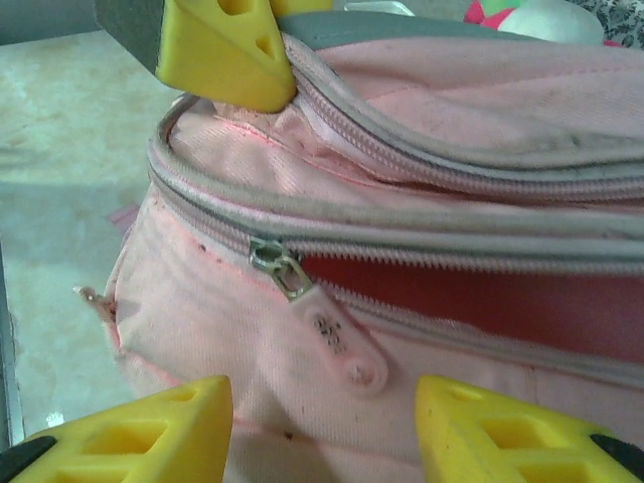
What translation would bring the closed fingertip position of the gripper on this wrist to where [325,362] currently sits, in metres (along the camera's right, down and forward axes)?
(0.000, -0.008, 0.000)

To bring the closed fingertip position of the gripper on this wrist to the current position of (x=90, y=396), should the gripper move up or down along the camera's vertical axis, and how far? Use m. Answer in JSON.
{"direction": "down", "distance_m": 0.058}

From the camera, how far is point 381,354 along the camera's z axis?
0.092 meters

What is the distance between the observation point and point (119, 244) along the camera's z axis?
0.313 metres

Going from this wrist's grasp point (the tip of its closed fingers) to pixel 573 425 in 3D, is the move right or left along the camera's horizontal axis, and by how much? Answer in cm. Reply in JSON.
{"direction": "right", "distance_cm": 4.2}

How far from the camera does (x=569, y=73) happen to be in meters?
0.112

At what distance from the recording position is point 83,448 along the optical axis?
0.061 metres

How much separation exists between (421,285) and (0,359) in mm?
289

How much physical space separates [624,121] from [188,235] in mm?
120

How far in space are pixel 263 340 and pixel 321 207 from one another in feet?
0.114

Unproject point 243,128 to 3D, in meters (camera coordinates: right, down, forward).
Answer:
(-0.023, -0.033, 0.112)

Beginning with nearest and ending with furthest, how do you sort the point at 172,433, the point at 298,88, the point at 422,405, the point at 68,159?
the point at 172,433, the point at 422,405, the point at 298,88, the point at 68,159

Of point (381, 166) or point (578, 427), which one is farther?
point (381, 166)

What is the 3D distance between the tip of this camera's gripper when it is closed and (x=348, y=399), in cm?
0.6

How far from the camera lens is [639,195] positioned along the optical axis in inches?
3.78

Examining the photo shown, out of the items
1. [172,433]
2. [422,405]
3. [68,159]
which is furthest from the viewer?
[68,159]

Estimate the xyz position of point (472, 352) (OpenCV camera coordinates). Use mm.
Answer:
(36, 26, 94)

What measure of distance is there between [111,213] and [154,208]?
0.832ft

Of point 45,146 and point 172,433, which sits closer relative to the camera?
point 172,433

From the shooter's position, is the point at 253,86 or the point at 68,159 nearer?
the point at 253,86

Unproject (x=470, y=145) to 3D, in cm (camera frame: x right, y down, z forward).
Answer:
(3.6, -2.5, 9.7)

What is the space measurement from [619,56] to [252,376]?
13.8 centimetres

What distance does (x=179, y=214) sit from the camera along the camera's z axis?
10.4cm

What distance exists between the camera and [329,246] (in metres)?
0.088

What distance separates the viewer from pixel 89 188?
348 millimetres

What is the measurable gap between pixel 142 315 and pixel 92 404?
0.175m

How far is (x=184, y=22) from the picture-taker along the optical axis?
0.308 ft
